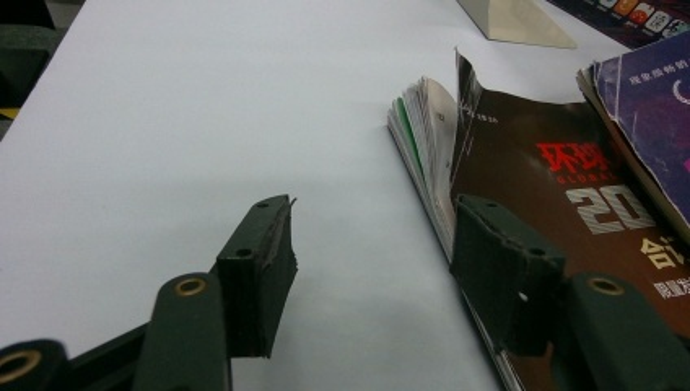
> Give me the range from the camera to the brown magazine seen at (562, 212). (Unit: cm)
Close to 15.0cm.
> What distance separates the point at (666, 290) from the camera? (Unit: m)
I'd estimate 0.135m.
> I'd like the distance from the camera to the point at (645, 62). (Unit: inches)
The camera is 6.6in from the point at (645, 62).
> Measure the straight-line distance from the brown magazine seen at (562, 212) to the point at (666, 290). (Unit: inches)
approx 1.8in
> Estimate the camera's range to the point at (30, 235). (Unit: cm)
Estimated at 11.3cm.
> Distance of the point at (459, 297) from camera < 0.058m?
no
